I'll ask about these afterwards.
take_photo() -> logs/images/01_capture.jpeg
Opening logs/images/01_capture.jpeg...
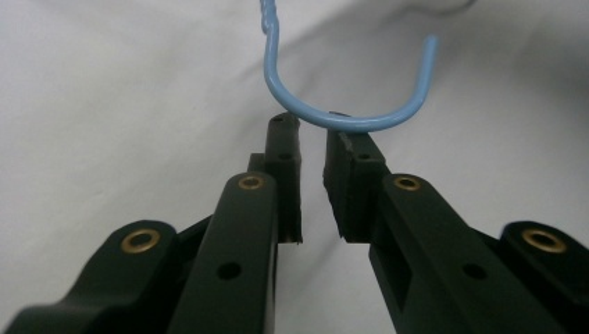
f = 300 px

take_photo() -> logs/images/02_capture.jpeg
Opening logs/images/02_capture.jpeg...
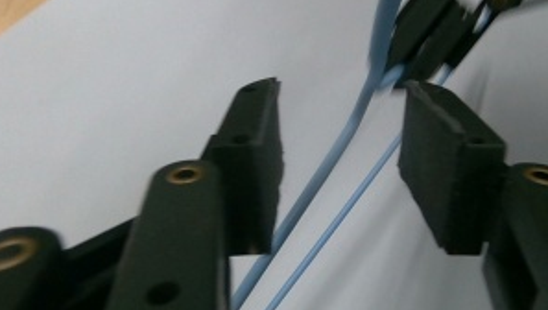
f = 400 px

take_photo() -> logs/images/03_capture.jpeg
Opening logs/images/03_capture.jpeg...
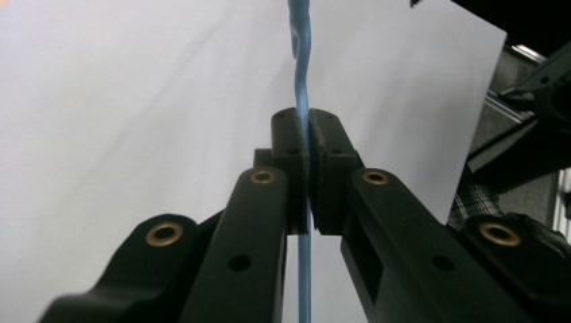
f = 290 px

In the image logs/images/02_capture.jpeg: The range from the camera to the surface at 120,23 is 38 centimetres.
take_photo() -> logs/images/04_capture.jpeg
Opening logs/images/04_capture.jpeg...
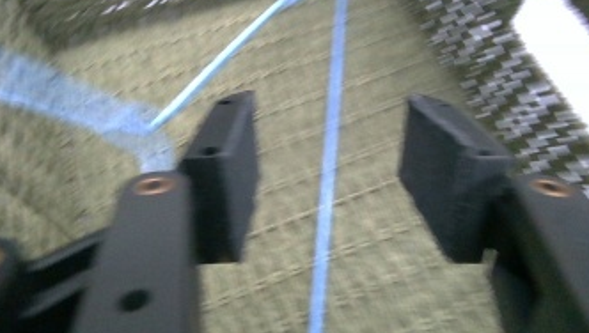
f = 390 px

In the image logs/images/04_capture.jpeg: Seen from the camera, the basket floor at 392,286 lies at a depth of 20 centimetres.
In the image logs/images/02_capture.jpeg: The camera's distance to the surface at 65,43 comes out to 37 centimetres.
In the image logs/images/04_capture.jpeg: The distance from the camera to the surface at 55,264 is 7 centimetres.
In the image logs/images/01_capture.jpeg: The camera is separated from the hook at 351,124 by 10 centimetres.
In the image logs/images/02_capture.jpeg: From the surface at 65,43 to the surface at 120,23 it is 5 centimetres.
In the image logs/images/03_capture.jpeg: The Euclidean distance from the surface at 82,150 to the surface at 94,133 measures 2 centimetres.
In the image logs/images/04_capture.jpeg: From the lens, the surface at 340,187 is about 23 centimetres away.
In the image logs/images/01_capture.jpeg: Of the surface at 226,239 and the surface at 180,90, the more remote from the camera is the surface at 180,90.
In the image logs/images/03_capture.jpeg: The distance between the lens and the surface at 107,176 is 25 centimetres.
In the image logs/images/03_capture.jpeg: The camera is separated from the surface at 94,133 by 26 centimetres.
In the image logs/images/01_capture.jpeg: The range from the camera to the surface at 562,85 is 22 centimetres.
